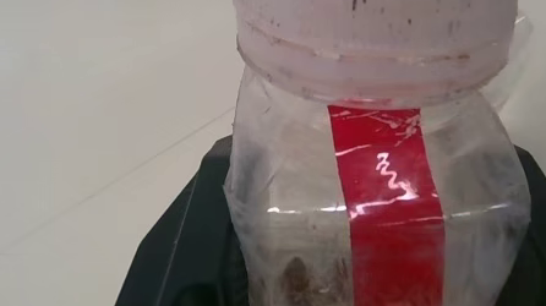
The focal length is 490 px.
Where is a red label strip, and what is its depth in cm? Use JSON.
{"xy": [396, 219], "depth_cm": 5.7}
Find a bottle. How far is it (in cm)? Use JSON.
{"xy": [377, 189], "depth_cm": 5.9}
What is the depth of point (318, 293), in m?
0.062
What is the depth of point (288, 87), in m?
0.064
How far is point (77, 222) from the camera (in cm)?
26.5
